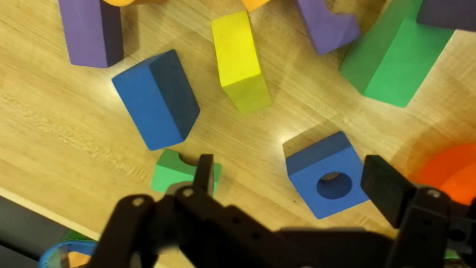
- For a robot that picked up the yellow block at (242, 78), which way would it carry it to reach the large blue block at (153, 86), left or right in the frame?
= left
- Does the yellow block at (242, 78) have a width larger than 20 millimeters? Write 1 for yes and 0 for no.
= 1
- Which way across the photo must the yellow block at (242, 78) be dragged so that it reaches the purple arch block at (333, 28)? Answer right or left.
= right
